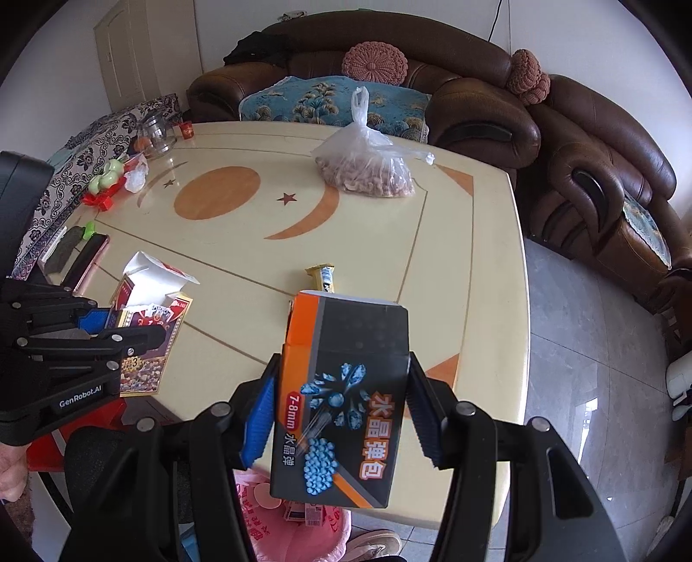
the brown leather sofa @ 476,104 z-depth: 0.729 m
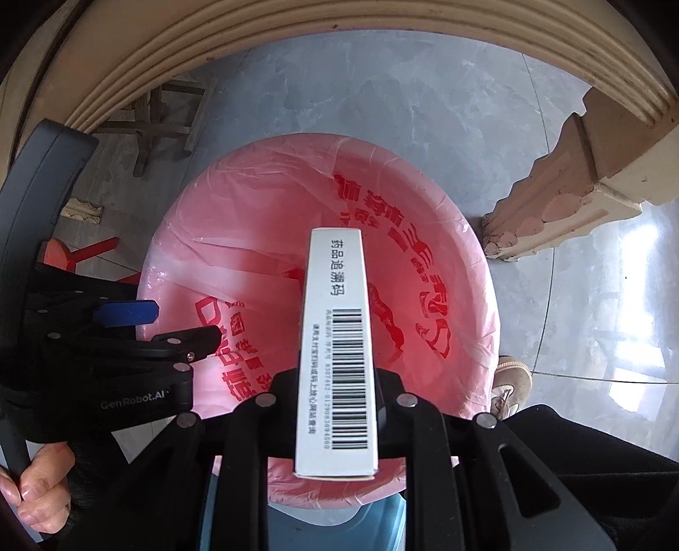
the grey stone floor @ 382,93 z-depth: 0.421 m
